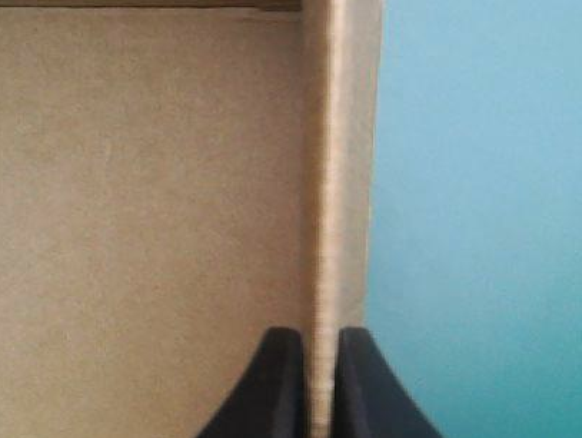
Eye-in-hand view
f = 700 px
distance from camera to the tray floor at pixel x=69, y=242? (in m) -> 0.216
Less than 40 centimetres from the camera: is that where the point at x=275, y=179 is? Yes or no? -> Yes.
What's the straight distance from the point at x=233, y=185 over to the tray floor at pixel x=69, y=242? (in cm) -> 5.4
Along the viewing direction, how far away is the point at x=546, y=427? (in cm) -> 28.2
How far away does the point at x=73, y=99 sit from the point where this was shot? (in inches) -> 8.3
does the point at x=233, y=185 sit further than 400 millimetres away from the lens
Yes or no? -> No.
